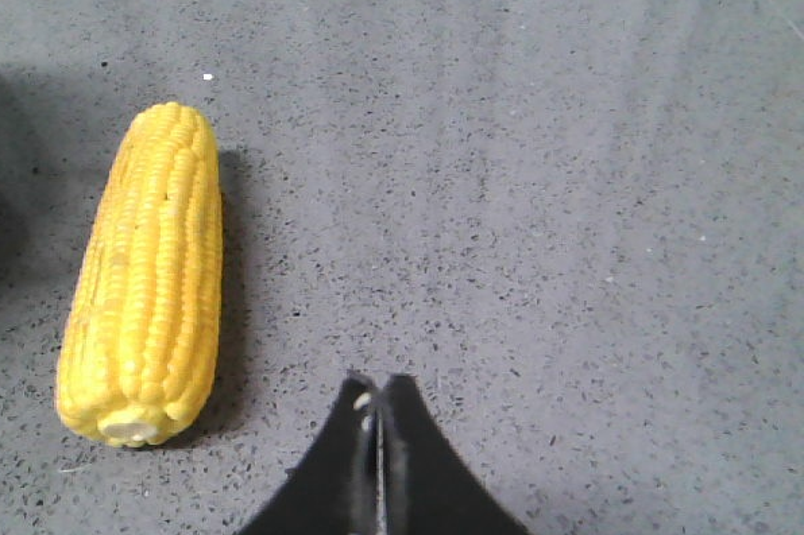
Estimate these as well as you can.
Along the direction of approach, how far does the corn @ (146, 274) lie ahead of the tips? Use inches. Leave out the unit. 4.5
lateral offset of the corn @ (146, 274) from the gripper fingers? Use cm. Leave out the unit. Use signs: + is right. -7.9
